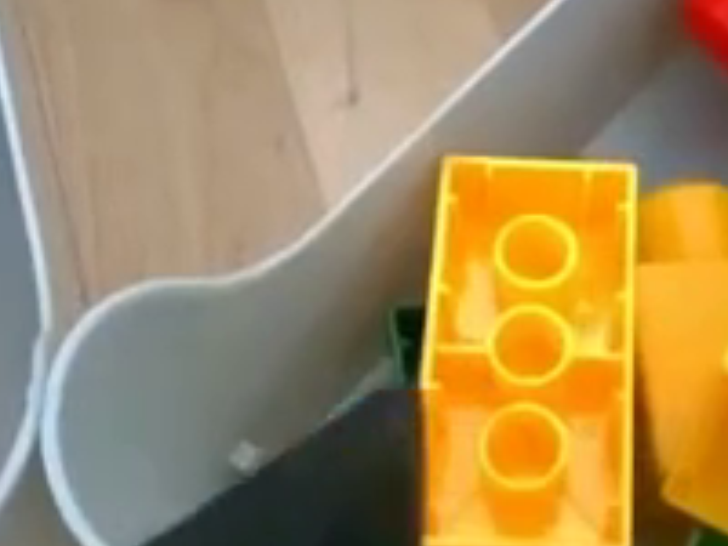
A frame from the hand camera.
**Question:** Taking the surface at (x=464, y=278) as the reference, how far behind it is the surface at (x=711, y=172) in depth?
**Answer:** 5.2 cm

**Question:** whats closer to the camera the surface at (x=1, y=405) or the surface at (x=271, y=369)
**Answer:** the surface at (x=271, y=369)

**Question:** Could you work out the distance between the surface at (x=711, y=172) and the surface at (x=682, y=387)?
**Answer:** 8.4 cm

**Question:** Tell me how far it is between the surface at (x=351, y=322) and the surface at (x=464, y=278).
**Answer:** 2.5 cm

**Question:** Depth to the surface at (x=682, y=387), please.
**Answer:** 16.5 cm

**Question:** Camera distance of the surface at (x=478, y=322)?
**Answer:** 17.9 cm

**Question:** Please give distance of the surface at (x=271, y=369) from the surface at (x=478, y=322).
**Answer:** 3.3 cm

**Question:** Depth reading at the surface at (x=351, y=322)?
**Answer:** 20.0 cm

